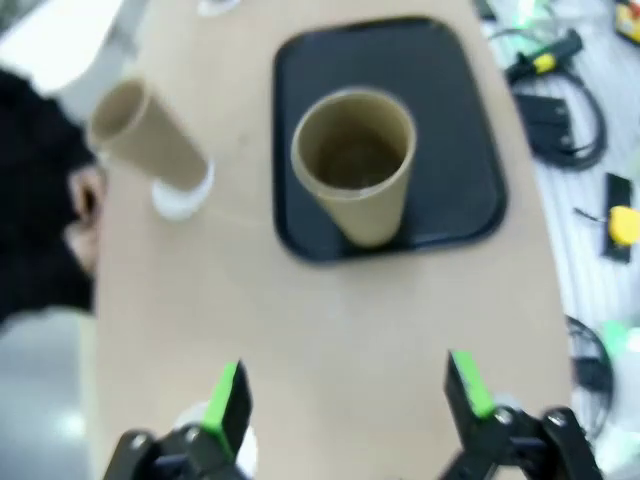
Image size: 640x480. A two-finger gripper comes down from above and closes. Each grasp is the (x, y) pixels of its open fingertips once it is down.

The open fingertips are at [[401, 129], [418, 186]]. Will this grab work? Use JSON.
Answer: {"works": false, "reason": "finger_hits_object"}

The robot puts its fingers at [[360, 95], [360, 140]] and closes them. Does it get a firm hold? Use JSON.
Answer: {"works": true}

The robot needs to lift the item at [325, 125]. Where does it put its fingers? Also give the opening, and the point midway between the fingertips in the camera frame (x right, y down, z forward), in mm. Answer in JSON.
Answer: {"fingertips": [[303, 198], [422, 178]], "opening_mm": 90, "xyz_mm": [31, -42, 264]}

